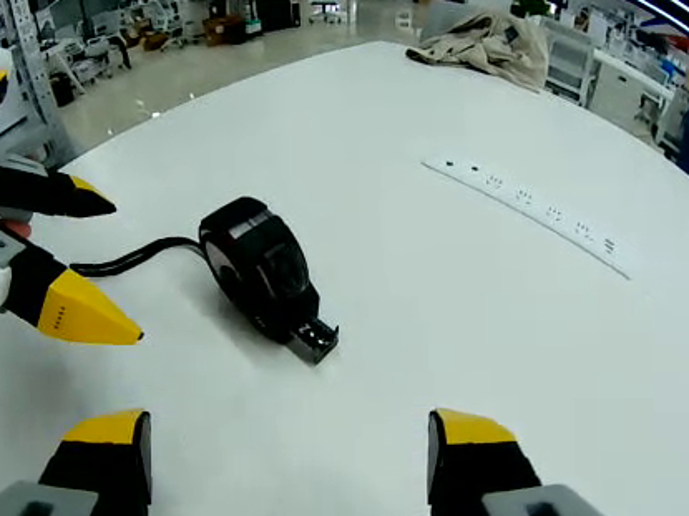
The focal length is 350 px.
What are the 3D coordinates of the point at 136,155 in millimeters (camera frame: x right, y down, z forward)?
(-299, -152, 433)

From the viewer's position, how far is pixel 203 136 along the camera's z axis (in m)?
0.465

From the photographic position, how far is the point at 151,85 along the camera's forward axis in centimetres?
279.3

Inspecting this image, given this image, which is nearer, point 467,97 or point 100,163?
point 100,163

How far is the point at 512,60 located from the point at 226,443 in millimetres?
991

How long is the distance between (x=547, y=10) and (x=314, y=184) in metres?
3.662

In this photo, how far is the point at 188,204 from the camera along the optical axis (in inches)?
13.94

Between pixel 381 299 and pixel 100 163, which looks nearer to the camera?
pixel 381 299

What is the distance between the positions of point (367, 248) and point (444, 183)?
0.146m

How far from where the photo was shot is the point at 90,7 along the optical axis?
121.96 inches

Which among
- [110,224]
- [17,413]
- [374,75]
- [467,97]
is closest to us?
[17,413]

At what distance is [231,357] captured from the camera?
236 mm

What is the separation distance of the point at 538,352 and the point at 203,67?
3859mm

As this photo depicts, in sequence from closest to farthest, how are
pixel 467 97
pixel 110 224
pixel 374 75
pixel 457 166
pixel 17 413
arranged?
pixel 17 413
pixel 110 224
pixel 457 166
pixel 467 97
pixel 374 75

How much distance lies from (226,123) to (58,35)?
17.588 ft

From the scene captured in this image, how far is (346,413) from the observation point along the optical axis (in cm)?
21.5

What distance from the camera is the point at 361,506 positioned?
0.172 m

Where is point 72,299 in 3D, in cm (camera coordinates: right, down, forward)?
(-10.3, 1.7, 10.4)

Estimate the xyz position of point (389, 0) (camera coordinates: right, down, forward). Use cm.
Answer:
(95.4, -439.2, 486.5)

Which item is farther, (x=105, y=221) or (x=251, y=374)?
(x=105, y=221)

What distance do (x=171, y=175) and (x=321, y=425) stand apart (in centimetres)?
34.7

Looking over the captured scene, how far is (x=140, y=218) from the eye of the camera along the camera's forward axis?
337mm

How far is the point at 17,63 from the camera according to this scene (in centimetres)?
57.2
